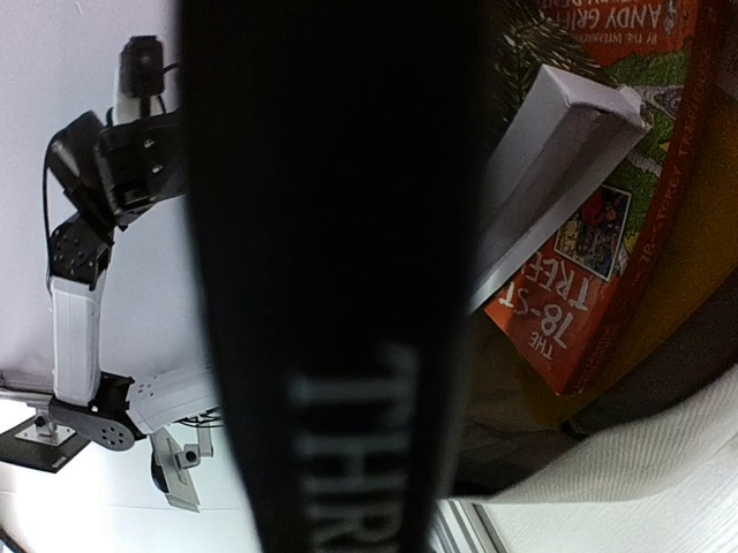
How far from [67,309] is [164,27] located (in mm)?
387

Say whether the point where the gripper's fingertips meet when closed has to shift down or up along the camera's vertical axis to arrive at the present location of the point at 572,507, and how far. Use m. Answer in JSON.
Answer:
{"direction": "down", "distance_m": 0.097}

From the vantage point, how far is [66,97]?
0.419 metres

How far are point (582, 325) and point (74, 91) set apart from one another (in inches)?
25.12

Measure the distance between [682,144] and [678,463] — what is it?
139 mm

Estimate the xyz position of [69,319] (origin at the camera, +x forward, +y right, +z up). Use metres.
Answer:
(0.356, -0.320, -0.047)

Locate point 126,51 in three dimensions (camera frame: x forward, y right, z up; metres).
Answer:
(0.249, -0.191, 0.184)

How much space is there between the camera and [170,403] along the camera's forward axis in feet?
1.462

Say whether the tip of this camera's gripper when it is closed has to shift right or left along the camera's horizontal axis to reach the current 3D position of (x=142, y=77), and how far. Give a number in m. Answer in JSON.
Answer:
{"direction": "left", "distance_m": 0.184}

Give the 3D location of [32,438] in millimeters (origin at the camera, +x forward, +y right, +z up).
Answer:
(587, -686, -338)

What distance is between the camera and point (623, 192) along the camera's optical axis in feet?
0.446

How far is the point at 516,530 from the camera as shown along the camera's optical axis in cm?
25.0

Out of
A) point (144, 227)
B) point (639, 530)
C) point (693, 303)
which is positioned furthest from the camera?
point (144, 227)

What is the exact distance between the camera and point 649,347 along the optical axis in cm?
14.2

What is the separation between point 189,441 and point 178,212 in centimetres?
53.1

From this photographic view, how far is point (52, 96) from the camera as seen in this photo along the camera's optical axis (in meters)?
0.410

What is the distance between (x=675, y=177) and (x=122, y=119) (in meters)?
0.362

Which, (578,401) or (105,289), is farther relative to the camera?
(105,289)

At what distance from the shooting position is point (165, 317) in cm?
62.9

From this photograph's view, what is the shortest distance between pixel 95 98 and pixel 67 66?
7.0 cm

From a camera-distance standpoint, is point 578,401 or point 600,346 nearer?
point 600,346

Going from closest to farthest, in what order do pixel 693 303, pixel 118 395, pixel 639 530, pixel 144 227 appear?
pixel 693 303 → pixel 639 530 → pixel 118 395 → pixel 144 227

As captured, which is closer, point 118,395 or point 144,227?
point 118,395

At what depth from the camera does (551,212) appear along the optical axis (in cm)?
13.1

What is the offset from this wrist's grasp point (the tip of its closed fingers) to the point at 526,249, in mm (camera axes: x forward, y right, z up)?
(57, 65, 62)

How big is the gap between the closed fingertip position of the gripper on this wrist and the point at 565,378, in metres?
0.122

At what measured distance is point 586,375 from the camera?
16.8 cm
